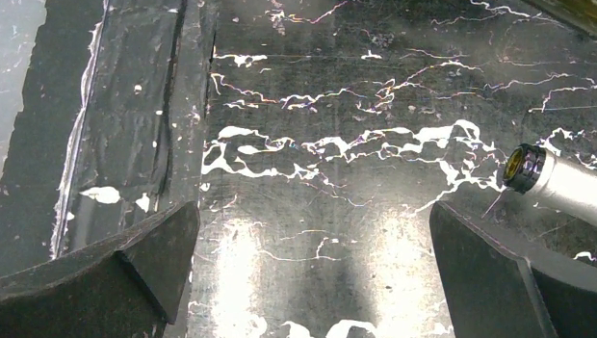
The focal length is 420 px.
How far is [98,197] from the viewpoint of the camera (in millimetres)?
329

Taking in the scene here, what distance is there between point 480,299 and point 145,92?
31.5 cm

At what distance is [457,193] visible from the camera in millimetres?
309

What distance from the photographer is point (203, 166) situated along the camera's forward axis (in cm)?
32.8

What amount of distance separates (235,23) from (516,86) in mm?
240

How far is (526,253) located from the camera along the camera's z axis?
90mm

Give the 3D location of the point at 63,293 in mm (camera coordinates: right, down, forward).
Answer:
(-40, 21, 74)

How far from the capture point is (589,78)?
1.062ft

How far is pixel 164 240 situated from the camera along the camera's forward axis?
0.12 meters

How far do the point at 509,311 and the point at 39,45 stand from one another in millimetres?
407

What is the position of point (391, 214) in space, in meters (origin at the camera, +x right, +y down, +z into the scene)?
(0.069, 0.033, 0.309)

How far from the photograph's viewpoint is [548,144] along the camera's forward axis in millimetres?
313

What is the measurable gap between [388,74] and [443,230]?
0.23 m

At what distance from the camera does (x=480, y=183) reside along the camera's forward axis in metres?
0.31

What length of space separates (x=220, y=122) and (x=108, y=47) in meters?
0.12

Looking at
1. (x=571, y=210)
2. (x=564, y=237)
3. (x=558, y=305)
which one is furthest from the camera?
(x=564, y=237)

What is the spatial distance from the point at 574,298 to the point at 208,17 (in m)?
0.36

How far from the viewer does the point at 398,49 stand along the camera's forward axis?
34.1 cm

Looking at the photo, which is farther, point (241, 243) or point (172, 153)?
point (172, 153)

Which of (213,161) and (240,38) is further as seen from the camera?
(240,38)

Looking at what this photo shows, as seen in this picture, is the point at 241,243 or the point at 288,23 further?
the point at 288,23

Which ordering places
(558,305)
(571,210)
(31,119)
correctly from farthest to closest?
(31,119)
(571,210)
(558,305)

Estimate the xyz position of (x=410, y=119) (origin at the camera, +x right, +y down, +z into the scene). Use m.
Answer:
(0.089, -0.039, 0.326)
